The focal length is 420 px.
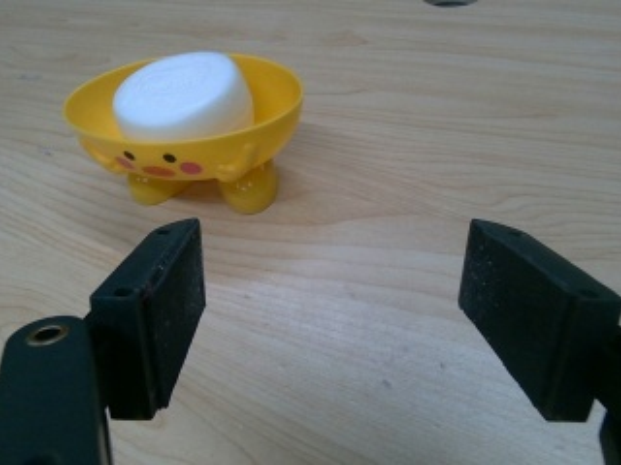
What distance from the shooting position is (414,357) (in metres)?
0.166

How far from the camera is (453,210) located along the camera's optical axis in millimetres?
209

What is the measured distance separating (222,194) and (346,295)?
0.090 m

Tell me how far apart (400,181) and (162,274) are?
6.75 inches

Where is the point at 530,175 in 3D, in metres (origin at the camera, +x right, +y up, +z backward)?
(0.112, 0.029, -0.217)

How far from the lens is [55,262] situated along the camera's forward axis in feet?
0.722

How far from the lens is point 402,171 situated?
0.231m

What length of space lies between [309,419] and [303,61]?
256mm

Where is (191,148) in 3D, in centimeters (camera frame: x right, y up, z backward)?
(-5.1, 3.6, -18.0)

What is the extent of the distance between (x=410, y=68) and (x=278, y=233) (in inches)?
6.40

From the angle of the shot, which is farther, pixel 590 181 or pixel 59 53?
pixel 59 53

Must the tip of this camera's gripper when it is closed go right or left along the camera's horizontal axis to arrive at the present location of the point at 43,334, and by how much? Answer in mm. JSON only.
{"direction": "left", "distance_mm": 48}

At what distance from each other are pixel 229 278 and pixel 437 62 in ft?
0.688

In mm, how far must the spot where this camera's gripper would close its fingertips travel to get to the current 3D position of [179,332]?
46

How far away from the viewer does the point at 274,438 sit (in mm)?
153

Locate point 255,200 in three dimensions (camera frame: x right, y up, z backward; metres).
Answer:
(-0.029, 0.017, -0.220)

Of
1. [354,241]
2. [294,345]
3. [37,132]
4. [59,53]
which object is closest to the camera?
[294,345]

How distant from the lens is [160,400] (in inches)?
2.87

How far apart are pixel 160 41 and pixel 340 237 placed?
0.279 m

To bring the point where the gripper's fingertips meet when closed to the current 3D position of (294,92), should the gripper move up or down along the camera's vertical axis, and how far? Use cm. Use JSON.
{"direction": "up", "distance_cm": 7.4}

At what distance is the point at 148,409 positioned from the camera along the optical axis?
2.79 inches

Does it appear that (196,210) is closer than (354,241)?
No

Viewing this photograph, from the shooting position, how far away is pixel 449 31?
0.317 meters

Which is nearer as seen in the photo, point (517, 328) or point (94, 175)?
point (517, 328)

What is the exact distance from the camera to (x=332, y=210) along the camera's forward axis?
21.9 centimetres

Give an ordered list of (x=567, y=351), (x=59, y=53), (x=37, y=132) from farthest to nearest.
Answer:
(x=59, y=53)
(x=37, y=132)
(x=567, y=351)

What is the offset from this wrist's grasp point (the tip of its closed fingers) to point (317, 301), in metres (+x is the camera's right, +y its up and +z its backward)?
(-0.003, -0.024, -0.074)
